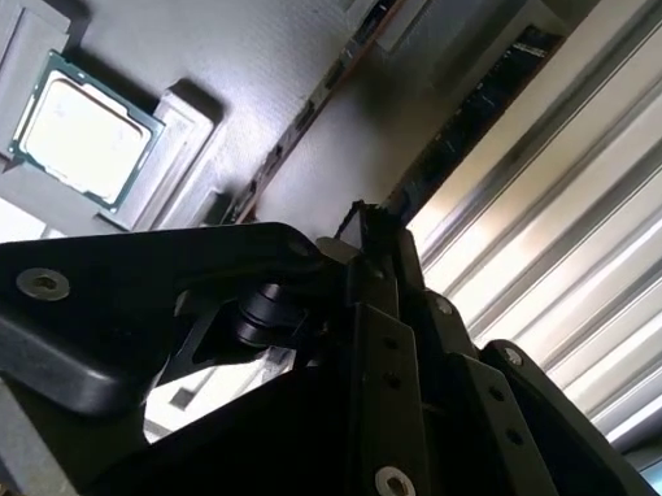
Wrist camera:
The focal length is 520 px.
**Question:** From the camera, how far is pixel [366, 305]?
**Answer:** 3.9 in

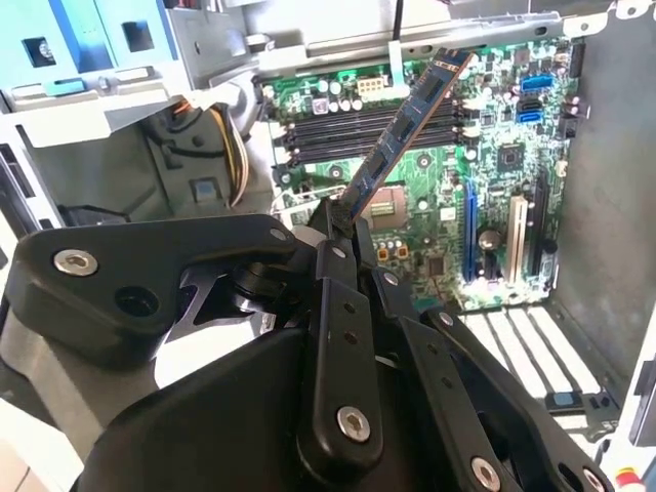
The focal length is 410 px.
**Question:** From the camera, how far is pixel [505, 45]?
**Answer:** 11.8 in

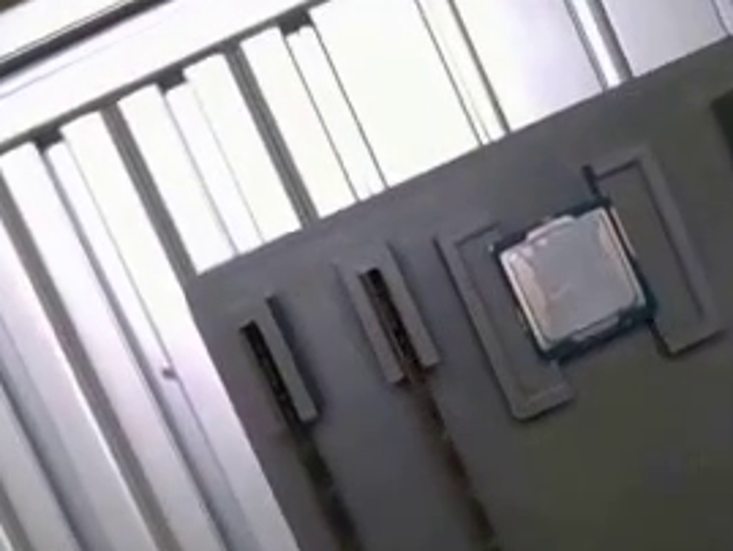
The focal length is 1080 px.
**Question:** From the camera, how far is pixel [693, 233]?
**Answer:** 12.2 in

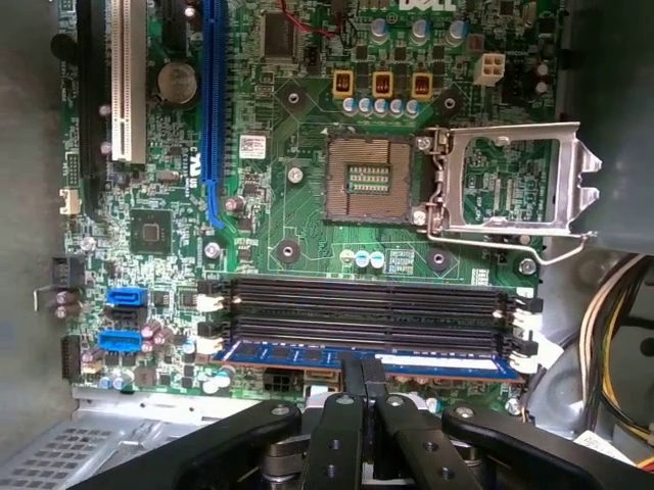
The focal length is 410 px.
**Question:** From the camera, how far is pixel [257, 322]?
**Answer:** 8.0 in

